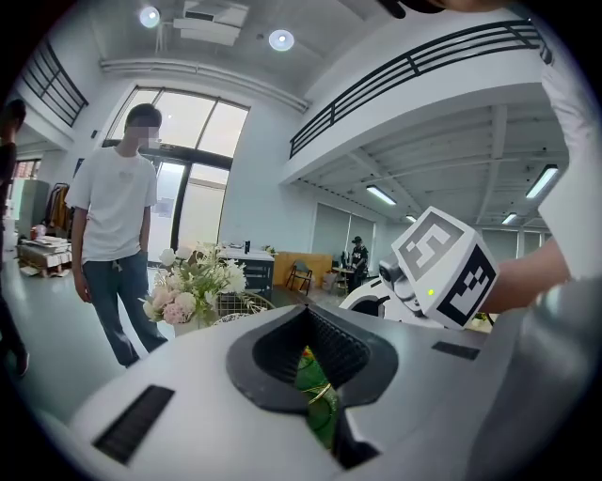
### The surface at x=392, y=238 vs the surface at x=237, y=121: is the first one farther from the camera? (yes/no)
yes

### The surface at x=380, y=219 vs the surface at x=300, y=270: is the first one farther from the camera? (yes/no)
yes

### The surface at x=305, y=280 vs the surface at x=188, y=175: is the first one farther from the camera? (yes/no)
yes

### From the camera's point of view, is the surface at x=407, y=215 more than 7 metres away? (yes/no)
no

